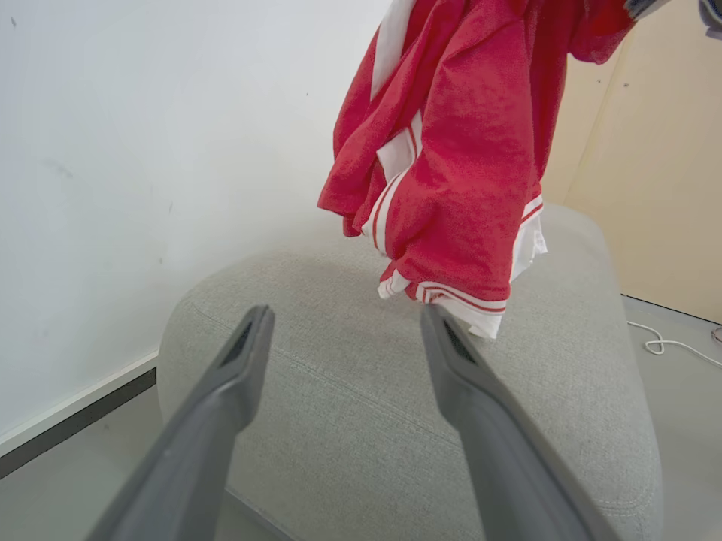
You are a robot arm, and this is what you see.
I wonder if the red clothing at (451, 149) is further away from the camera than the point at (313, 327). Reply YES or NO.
NO
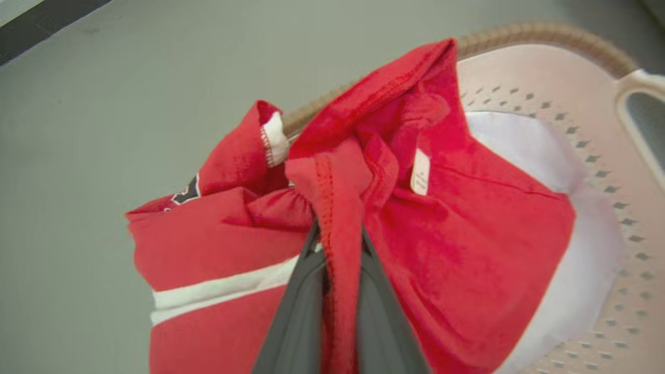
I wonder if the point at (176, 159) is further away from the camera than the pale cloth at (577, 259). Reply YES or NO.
YES
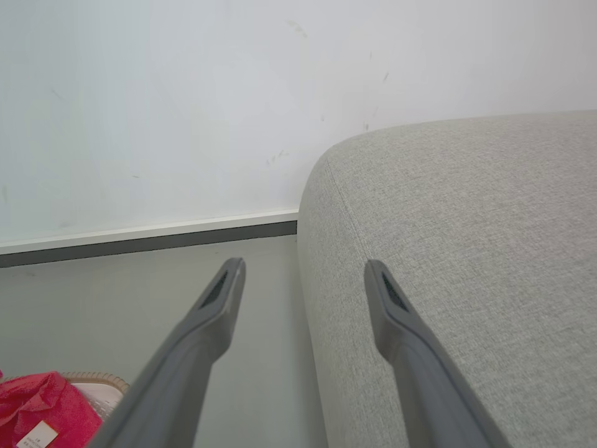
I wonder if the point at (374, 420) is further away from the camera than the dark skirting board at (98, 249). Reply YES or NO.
NO
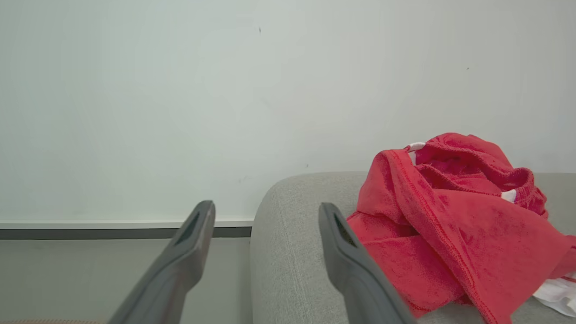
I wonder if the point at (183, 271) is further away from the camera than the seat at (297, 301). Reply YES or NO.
NO
